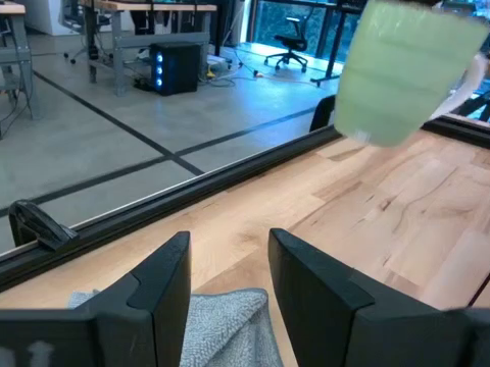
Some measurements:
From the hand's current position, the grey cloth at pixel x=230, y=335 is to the right.
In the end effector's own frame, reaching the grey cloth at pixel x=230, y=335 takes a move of 1.1 cm to the right, 11.6 cm down and 7.9 cm forward.
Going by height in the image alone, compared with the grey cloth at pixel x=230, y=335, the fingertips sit higher.
